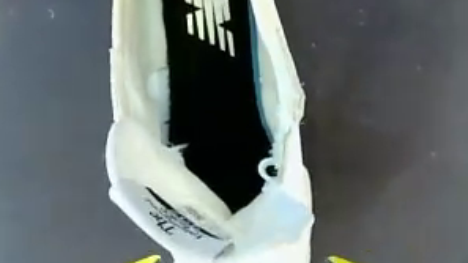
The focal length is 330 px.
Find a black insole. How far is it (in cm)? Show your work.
Location: (215, 118)
Edges: (170, 77), (252, 65)
Apparent size = sqrt((252 - 170)**2 + (77 - 65)**2) = 83 px
Actual size ~ 5.1 cm
Distance = focal length * actual size / apparent size = 330 * 5.1 / 83 = 20.3 cm
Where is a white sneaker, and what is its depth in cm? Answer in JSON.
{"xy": [229, 166], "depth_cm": 20.8}
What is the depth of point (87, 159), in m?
0.25
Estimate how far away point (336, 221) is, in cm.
25.7
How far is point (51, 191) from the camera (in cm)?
25.1
